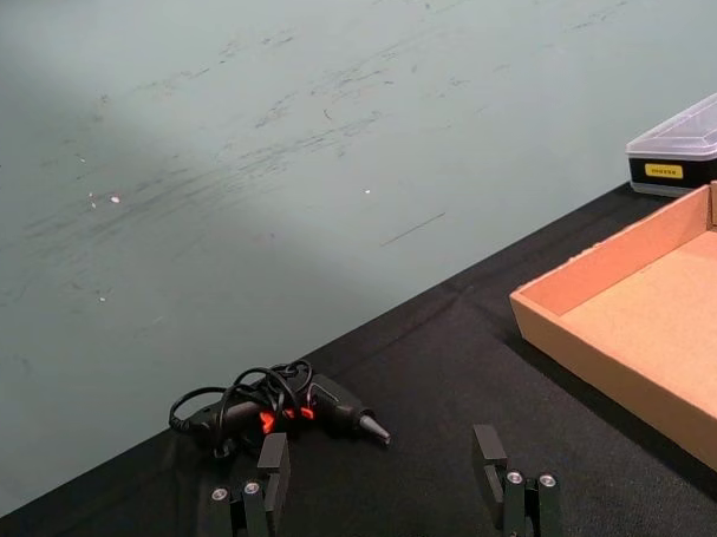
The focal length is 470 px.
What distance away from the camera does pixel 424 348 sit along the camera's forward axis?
376 millimetres

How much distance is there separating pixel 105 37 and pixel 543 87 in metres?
0.618

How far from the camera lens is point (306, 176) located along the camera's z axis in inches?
25.79

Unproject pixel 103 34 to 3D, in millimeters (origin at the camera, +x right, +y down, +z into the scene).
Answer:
(-297, -273, 536)

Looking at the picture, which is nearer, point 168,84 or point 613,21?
point 168,84

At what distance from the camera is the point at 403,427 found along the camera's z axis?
1.013 feet

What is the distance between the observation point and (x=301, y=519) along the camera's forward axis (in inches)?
10.75

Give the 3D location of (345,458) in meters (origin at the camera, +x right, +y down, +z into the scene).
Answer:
(-0.008, 0.124, 0.304)

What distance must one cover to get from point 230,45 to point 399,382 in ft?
1.549

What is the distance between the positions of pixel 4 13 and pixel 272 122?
0.307 metres

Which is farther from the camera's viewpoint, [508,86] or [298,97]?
[508,86]

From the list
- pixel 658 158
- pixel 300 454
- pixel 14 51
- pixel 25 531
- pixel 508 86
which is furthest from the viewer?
pixel 508 86

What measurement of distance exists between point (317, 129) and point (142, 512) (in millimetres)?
490

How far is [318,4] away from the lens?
59.5 cm

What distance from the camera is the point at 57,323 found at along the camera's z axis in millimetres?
612

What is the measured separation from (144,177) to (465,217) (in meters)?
0.477

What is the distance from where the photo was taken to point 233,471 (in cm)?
32.9

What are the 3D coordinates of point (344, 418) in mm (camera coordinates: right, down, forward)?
(-9, 101, 313)

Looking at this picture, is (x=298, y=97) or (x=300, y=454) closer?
(x=300, y=454)

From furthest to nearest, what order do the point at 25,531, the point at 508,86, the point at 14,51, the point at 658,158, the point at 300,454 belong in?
the point at 508,86 → the point at 14,51 → the point at 658,158 → the point at 25,531 → the point at 300,454

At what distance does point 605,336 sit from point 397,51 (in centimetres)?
49.3

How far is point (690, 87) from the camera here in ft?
2.664

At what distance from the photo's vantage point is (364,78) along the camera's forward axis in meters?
0.640
